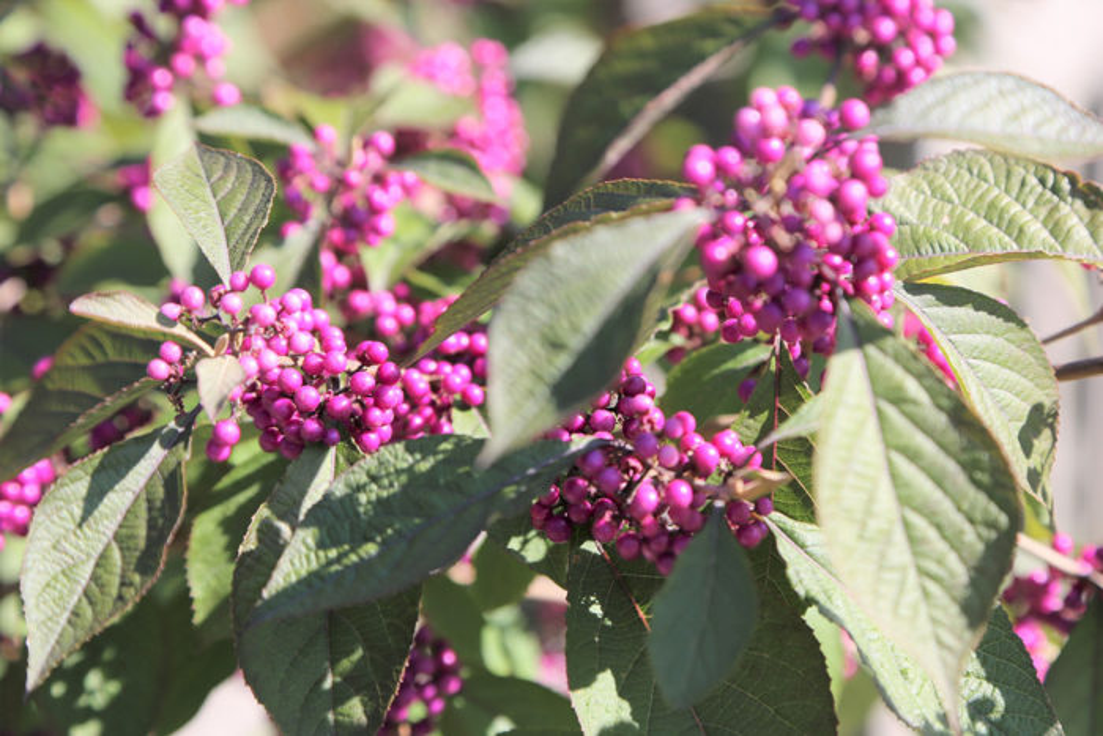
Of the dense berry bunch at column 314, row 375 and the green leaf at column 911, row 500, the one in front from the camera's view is the green leaf.
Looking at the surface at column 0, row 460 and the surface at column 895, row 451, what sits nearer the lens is the surface at column 895, row 451.
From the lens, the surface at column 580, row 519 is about 18.2 cm away.
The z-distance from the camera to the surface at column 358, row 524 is 16.9 cm.
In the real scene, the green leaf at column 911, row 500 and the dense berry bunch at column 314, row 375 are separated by 7.7 cm, point to point.
